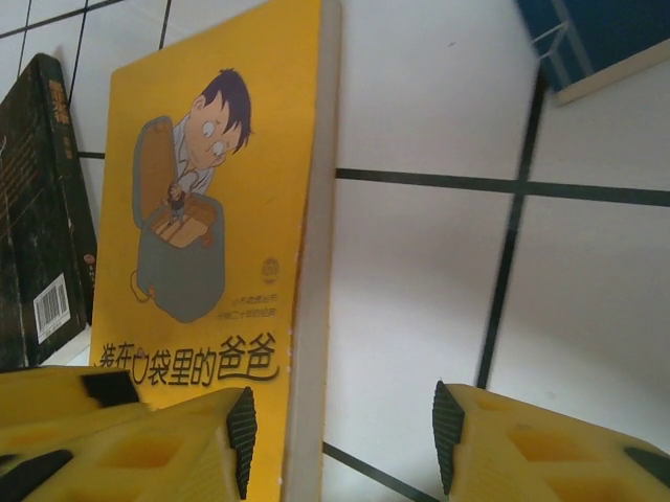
How far from the surface at (x=240, y=173) is the surface at (x=225, y=364) in centimetres? No need to be exact. Say it as you would aloud. eight centimetres
Estimate the distance between the camera and the surface at (x=304, y=255). In centimetres, please. No need to be exact. Say it as you would aloud. fifteen centimetres
I want to know how far the surface at (x=343, y=225) is from the camera. In centimetres, please. No need to be exact. Say it as you would aloud. fifteen centimetres
Where along the depth axis is the surface at (x=355, y=23), counting from the camera in centimetres? No need to be exact. Say it as you would aloud. sixteen centimetres
The surface at (x=465, y=167) is how far from the camera in centimetres? No need to be exact. Say it as you would aloud. thirteen centimetres
The surface at (x=260, y=337) — depth in centimetres? No need to be exact. Say it as you would aloud. fifteen centimetres
